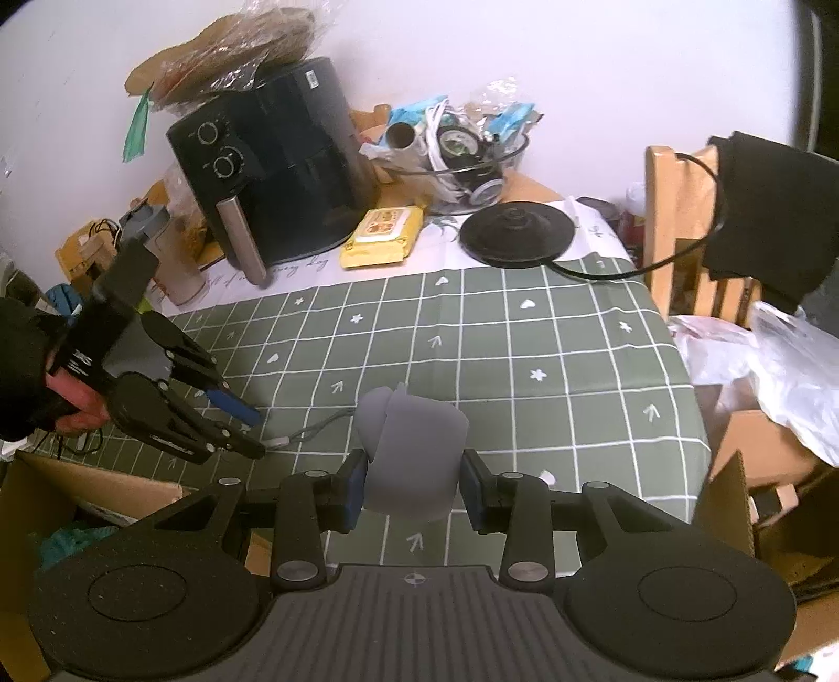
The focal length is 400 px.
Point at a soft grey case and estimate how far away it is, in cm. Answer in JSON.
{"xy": [415, 451], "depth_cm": 13.2}
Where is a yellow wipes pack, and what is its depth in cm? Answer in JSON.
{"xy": [383, 236], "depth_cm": 48.8}
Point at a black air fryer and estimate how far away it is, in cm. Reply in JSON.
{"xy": [273, 168], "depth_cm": 45.2}
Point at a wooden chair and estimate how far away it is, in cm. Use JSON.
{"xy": [682, 221], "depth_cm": 34.4}
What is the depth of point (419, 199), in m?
0.55
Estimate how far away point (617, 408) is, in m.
0.30
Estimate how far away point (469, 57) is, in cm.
57.0
